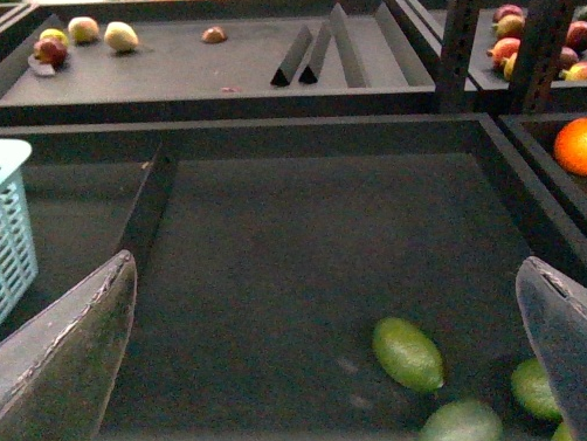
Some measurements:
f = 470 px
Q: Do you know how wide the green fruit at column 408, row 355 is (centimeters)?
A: 5.5 centimeters
